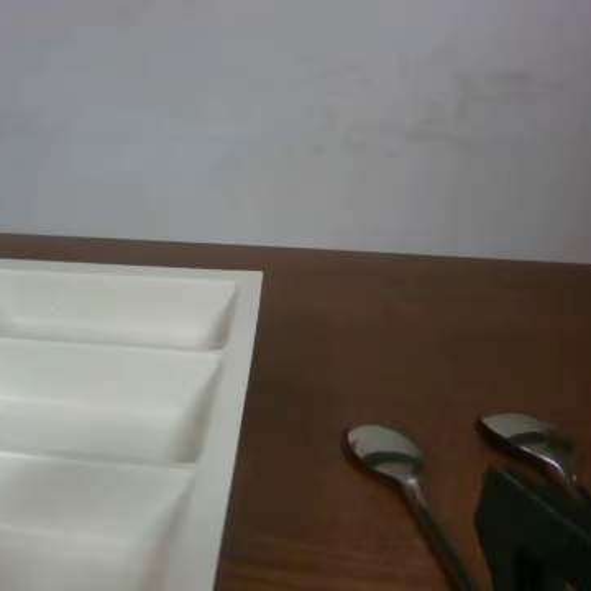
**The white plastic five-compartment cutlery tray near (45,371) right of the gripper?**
No.

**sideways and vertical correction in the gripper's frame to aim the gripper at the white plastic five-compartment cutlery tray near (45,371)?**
123 mm to the left; 135 mm down.

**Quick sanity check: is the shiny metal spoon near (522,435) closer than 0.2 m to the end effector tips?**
No.

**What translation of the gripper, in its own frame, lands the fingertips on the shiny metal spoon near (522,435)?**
195 mm to the right; 153 mm down; 201 mm forward.

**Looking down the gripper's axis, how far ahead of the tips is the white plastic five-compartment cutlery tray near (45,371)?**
246 mm.

